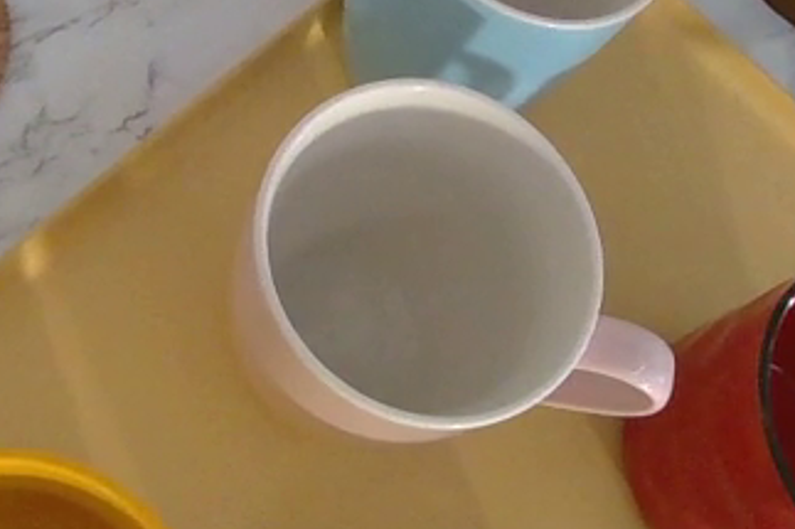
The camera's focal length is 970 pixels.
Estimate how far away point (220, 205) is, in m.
0.313
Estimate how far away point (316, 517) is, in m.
0.281
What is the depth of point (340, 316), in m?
0.302
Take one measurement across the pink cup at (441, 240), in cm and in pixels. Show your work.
Physical size: about 8.1 cm
Opposite edges: (421, 79), (465, 430)
Size in the image = sqrt((465 - 421)^2 + (430 - 79)^2) = 354 px
